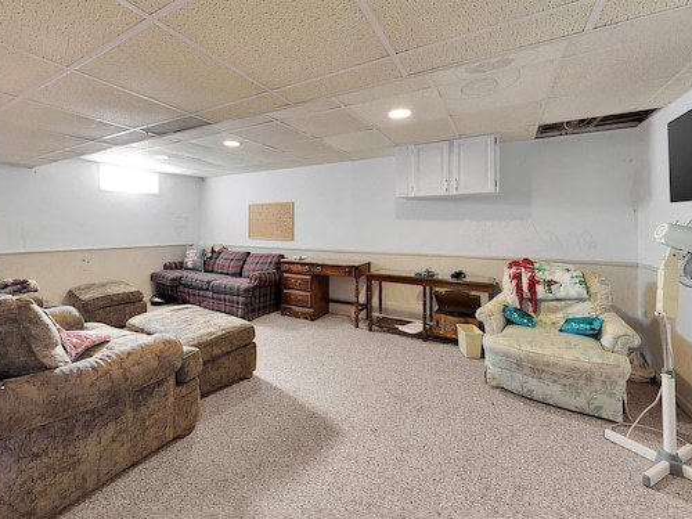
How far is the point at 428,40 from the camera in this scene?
169 centimetres

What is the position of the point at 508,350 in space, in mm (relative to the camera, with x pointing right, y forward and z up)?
(1155, 2508, -662)

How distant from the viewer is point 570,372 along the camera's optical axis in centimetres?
232

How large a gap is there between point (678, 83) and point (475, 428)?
263 cm

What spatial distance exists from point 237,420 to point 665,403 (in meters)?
2.42

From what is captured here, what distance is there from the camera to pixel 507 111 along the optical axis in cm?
282

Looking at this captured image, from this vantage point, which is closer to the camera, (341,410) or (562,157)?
(341,410)

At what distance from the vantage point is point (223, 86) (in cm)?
208

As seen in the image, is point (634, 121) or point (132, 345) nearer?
point (132, 345)

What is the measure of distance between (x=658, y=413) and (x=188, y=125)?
13.8 ft

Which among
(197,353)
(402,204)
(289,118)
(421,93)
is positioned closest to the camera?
(197,353)

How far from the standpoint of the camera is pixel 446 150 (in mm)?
3683

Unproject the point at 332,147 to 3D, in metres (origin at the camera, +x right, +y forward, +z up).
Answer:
(-0.18, 3.84, 1.32)

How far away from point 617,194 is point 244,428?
3.90 m

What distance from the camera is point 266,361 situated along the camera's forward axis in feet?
9.95

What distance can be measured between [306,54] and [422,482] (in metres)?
2.29

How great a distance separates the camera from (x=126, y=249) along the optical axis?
5.04 metres

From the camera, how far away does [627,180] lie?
133 inches

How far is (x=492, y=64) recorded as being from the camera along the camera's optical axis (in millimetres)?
2018

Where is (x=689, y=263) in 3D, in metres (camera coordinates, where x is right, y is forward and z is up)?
(1.79, 1.92, -0.02)

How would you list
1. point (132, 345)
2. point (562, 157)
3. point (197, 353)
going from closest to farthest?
1. point (132, 345)
2. point (197, 353)
3. point (562, 157)

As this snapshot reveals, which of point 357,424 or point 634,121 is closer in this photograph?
point 357,424

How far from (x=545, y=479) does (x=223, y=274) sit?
182 inches
